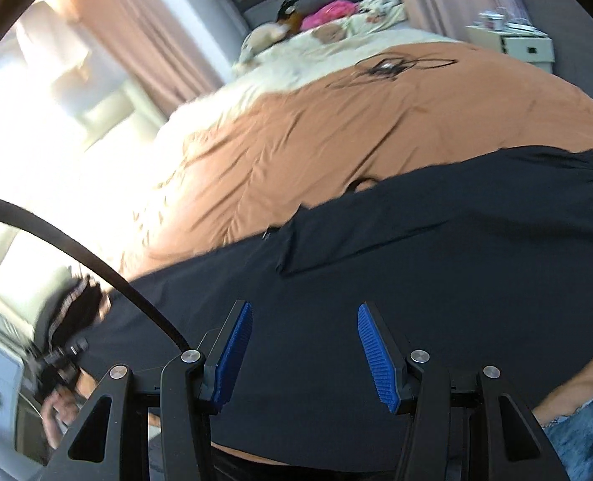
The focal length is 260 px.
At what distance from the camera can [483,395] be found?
56 millimetres

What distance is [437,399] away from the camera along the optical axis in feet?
0.190

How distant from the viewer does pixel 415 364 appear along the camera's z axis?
0.075 metres

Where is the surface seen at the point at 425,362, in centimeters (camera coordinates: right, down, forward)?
(4.3, 4.2, 7.5)

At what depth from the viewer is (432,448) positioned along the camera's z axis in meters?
0.041

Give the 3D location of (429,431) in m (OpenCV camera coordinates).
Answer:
(0.033, 0.048, 0.046)

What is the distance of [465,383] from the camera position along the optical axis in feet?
0.213

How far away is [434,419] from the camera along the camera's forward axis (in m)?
0.050

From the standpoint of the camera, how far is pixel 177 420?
0.051 m

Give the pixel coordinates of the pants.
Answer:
(433, 273)

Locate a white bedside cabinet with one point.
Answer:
(517,42)

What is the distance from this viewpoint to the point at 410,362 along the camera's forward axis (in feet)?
0.248
